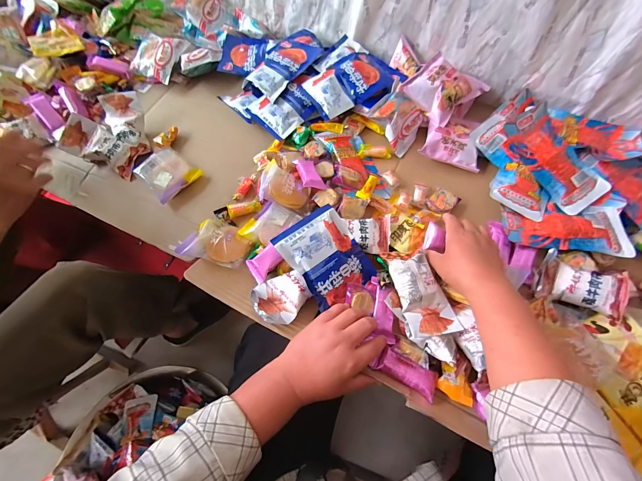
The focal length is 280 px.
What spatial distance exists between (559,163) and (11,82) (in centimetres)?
114.2

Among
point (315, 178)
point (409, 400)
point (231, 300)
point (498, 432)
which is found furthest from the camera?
point (315, 178)

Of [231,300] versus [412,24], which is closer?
[231,300]

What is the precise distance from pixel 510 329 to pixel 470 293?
6.0 cm

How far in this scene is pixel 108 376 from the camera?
916 millimetres

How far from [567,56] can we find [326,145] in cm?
44.7

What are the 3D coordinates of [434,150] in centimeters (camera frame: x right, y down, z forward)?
(22.0, -17.5, 54.5)

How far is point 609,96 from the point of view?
506 millimetres

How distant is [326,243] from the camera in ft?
1.438

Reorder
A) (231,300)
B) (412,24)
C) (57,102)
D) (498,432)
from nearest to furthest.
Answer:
(498,432)
(231,300)
(412,24)
(57,102)

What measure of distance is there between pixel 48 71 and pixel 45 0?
0.257 m

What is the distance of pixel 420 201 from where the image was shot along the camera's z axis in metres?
0.523

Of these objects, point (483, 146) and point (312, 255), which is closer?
point (312, 255)

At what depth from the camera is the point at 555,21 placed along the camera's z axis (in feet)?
1.527

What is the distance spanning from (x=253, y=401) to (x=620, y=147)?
75.3cm

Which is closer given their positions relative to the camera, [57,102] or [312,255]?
[312,255]

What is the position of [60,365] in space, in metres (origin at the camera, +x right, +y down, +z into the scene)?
(-0.487, 0.234, 0.526)

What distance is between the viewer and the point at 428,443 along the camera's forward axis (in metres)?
0.753

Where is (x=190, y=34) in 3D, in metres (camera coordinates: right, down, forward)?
(-0.333, -0.523, 0.717)

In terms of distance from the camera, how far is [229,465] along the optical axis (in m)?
0.294

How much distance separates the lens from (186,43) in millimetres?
673

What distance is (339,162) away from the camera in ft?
1.808

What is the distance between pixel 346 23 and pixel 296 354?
26.92 inches
